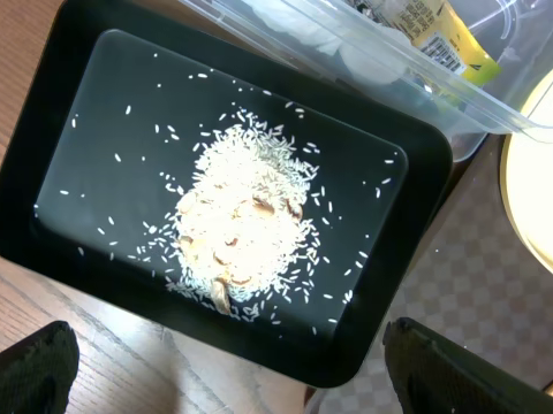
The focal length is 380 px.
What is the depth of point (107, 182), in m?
0.282
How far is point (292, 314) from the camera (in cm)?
28.5
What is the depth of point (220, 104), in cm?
27.5
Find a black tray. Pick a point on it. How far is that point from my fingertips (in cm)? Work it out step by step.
Where the fingertips would meet: at (223, 340), depth ≈ 9.5 cm
Black tray: at (121, 51), depth ≈ 27.5 cm
Ahead = object depth - fingertip depth = 27.5 - 9.5 = 18.0 cm
Right of the fingertips ≈ -7.7 cm
Down from the fingertips ≈ -15.0 cm
Straight-line distance = √(ahead² + right² + down²) = √(18.0² + (-7.7)² + (-15.0)²) = 24.7 cm
